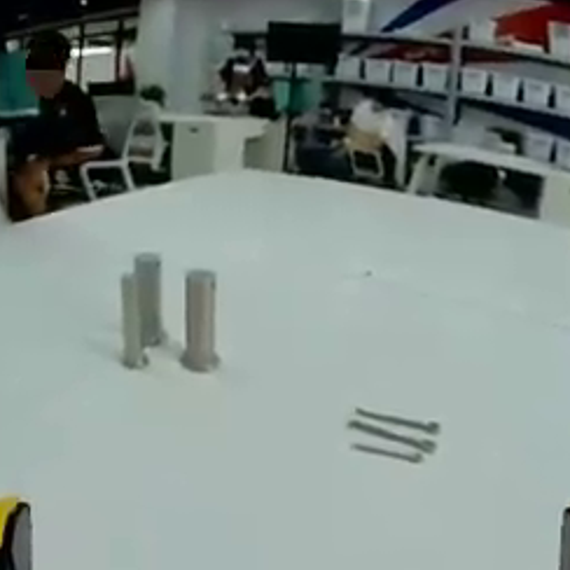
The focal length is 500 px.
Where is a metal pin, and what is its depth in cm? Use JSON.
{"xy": [202, 358], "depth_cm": 32.1}
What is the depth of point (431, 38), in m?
4.539
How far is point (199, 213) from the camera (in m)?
0.724
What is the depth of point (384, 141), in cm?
415.0
